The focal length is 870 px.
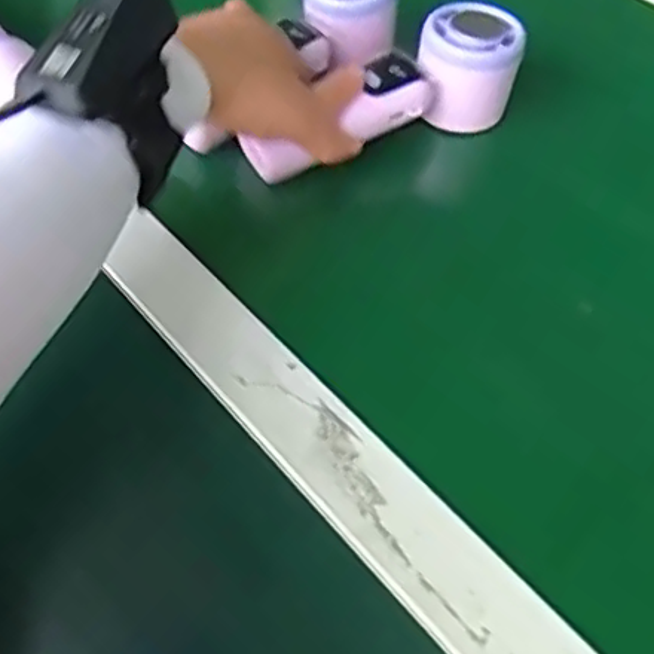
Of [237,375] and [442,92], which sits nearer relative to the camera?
[237,375]

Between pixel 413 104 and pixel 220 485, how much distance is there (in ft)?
0.788

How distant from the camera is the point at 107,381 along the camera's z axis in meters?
0.424

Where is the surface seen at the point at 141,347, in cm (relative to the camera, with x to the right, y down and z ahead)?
(-9.2, 1.0, 42.6)

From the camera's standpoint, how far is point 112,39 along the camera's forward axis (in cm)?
30.3

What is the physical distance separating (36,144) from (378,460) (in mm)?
185

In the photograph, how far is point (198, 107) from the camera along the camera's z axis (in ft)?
1.216

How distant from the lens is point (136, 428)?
452 millimetres

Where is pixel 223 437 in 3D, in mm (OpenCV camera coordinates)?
(-59, 62, 491)

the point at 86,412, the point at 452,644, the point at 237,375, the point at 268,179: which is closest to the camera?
the point at 452,644

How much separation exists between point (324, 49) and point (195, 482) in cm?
26.2

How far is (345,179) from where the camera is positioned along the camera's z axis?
48.9 cm

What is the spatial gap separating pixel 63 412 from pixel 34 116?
0.573ft

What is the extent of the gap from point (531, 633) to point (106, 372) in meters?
0.220

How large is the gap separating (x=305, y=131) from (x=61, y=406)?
185 millimetres

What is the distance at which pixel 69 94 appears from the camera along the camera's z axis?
0.293 metres

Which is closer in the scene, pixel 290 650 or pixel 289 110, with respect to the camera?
pixel 289 110

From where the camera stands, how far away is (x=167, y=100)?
342 millimetres

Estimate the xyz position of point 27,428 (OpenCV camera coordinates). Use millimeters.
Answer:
(-142, 48, 404)

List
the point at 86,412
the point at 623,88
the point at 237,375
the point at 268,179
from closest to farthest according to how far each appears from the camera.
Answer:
the point at 237,375, the point at 86,412, the point at 268,179, the point at 623,88

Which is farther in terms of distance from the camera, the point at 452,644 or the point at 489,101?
the point at 489,101

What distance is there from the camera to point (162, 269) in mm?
414

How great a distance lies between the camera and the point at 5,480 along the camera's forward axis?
1.350 feet
